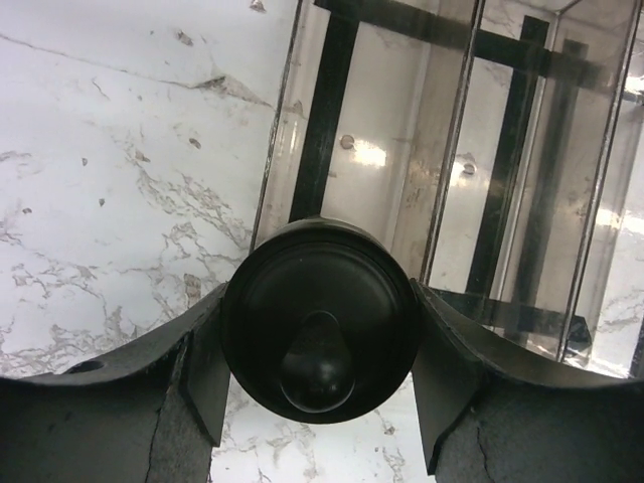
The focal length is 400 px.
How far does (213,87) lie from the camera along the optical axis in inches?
8.61

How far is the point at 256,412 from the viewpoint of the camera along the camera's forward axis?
0.767 feet

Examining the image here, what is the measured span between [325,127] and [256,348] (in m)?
0.148

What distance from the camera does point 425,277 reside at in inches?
7.19

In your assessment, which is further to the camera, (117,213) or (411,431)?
(411,431)

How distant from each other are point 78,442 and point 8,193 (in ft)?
0.685

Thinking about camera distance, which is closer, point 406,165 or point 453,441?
point 453,441

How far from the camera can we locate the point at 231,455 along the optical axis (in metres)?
0.233

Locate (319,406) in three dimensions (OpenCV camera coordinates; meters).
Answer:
(-0.002, 0.040, 0.097)

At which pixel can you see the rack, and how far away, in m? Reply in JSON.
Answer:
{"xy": [443, 151], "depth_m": 0.184}

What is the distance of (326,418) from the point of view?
12.4cm

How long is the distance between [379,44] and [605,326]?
23.8 centimetres

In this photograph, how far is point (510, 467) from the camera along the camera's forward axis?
0.220 ft

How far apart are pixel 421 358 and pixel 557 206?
0.531 ft

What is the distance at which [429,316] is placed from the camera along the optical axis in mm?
111

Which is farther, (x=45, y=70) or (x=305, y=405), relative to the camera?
(x=45, y=70)

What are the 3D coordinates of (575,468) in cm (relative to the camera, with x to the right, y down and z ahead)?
(3.2, 3.0, 5.1)

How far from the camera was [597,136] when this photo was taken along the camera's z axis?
0.200 m
